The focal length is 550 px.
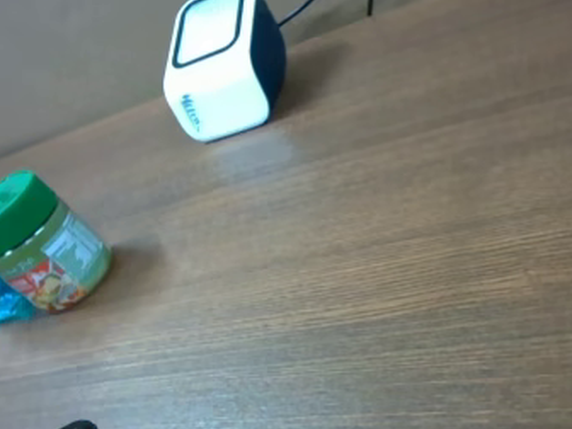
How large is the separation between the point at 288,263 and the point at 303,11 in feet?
1.16

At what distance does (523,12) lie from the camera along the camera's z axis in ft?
1.36

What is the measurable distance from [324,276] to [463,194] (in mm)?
91

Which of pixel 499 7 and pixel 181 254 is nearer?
pixel 181 254

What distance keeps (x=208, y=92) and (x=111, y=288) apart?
0.18m

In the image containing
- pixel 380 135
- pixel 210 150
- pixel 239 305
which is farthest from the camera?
pixel 210 150

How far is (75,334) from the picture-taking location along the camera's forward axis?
0.39 m

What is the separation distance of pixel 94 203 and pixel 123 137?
120 mm

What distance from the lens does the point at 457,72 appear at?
1.306 feet

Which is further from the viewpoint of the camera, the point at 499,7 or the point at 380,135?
the point at 499,7

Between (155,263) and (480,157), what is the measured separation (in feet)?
0.78

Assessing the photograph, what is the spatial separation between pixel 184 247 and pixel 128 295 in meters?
0.05

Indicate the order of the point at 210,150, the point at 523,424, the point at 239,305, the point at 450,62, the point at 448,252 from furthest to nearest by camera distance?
the point at 210,150 → the point at 450,62 → the point at 239,305 → the point at 448,252 → the point at 523,424

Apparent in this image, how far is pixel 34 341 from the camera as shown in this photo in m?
0.41

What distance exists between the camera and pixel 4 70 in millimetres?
734

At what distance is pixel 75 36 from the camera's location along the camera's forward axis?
26.74 inches

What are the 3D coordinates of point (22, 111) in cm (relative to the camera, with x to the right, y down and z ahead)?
(-33.0, -13.0, 77.1)

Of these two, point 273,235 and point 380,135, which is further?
point 380,135

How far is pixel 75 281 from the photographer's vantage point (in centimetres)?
41.0

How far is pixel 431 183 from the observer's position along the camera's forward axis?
321mm

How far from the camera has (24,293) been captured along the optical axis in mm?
411

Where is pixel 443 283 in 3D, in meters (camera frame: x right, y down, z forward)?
(0.077, 0.034, 0.261)

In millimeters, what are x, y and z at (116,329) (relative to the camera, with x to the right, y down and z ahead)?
(-108, 75, 374)
